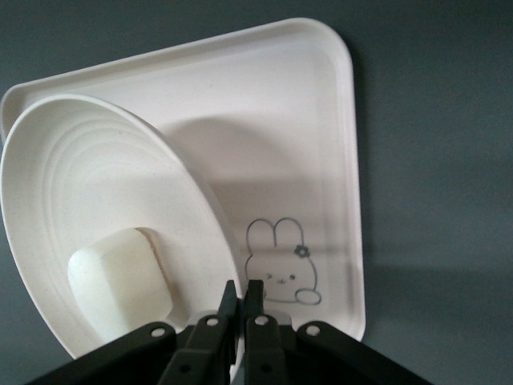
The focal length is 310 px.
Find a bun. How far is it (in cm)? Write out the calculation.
Location: (120, 281)
Endpoints: (76, 300), (160, 268)
Size in pixels = sqrt((160 - 76)^2 + (300 - 268)^2) = 90 px
Physical size ≈ 5.7 cm
Distance = focal length * physical size / size in pixels = 310 * 5.7 / 90 = 19.6 cm
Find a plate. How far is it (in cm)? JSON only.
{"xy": [96, 177], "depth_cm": 21.0}
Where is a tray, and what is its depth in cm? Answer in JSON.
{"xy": [288, 120], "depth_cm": 20.4}
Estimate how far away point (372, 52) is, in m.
0.18
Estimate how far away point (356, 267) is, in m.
0.20
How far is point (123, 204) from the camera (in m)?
0.21
